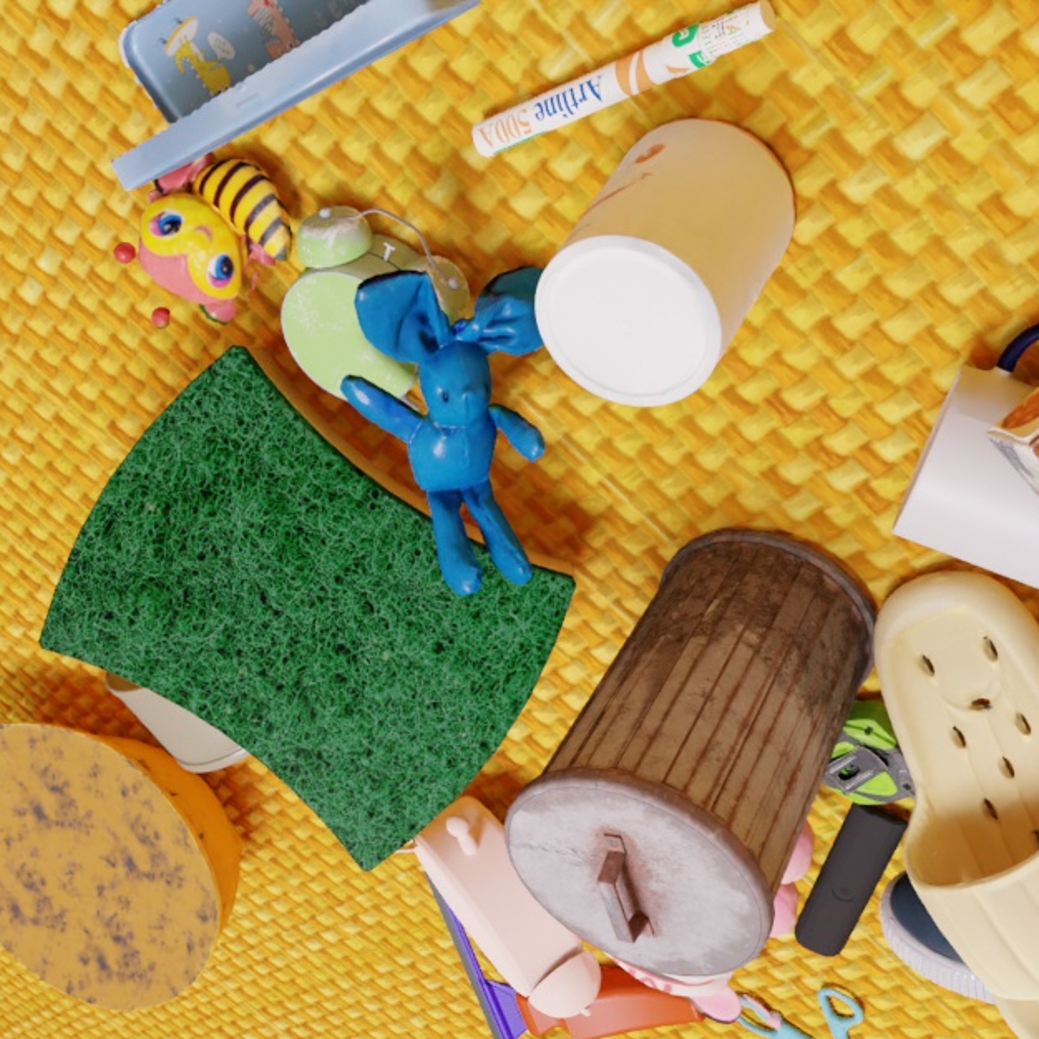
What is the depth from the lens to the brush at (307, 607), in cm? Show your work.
Opposite edges: (110, 475), (497, 746)
Physical size across the line of sight ≈ 26.1 cm
Apparent size = sqrt((497 - 110)^2 + (746 - 475)^2) = 472 px
Focal length ≈ 1520 px
Distance from the camera = focal length * physical size / apparent size = 1520 * 26.1 / 472 = 84.1 cm
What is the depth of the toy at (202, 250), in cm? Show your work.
Opposite edges: (255, 163), (169, 293)
Physical size across the line of sight ≈ 8.1 cm
Apparent size = sqrt((255 - 169)^2 + (293 - 163)^2) = 156 px
Distance from the camera = focal length * physical size / apparent size = 1520 * 8.1 / 156 = 78.9 cm
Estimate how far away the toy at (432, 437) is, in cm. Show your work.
Opposite edges: (436, 292), (442, 575)
Physical size across the line of sight ≈ 13.8 cm
Apparent size = sqrt((442 - 436)^2 + (575 - 292)^2) = 283 px
Distance from the camera = focal length * physical size / apparent size = 1520 * 13.8 / 283 = 74.1 cm
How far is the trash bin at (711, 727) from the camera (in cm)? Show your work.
Opposite edges: (837, 563), (589, 944)
Physical size across the line of sight ≈ 22.5 cm
Apparent size = sqrt((837 - 589)^2 + (944 - 563)^2) = 455 px
Distance from the camera = focal length * physical size / apparent size = 1520 * 22.5 / 455 = 75.2 cm
